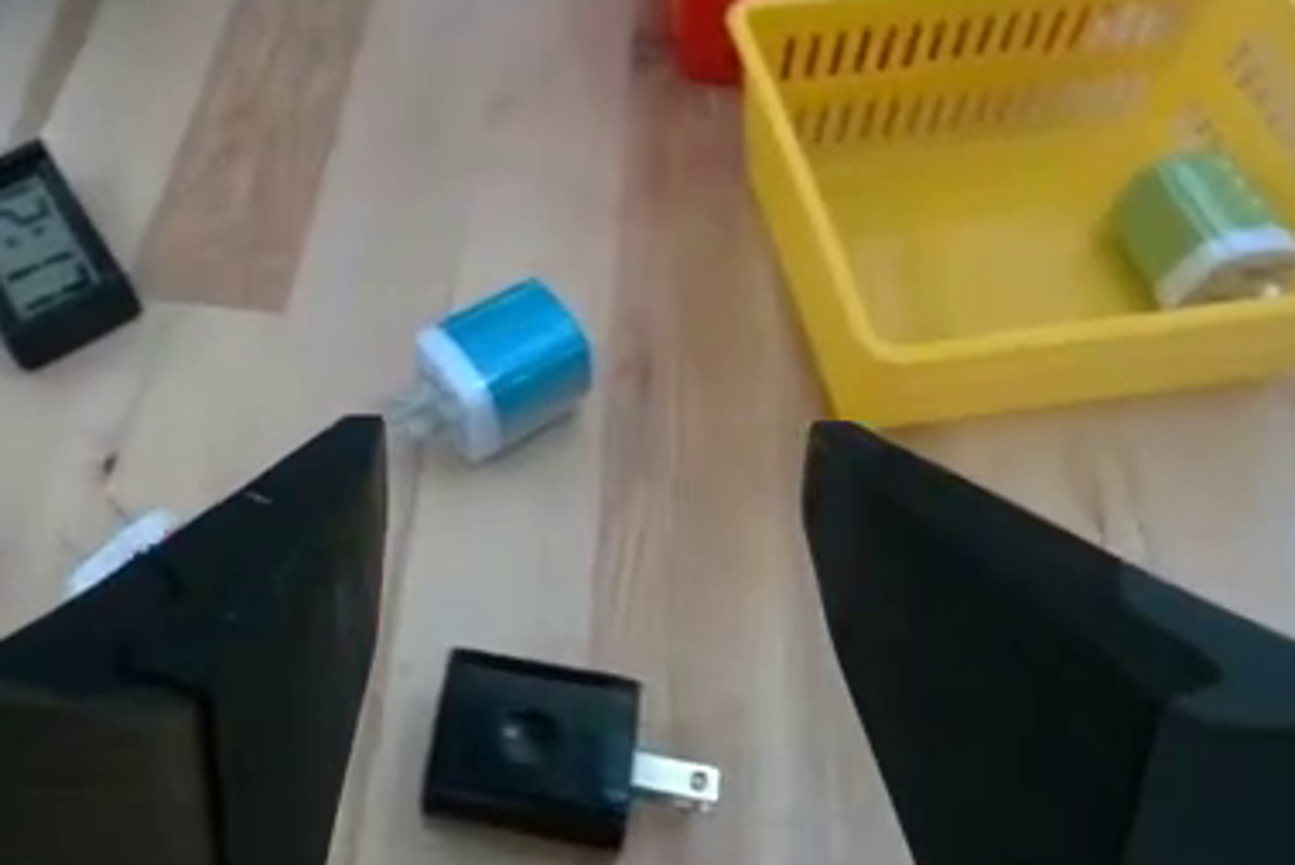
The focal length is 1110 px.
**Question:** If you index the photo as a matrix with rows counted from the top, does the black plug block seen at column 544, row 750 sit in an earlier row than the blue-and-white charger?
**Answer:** No

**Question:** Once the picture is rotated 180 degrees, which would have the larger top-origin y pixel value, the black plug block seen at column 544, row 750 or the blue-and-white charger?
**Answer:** The blue-and-white charger

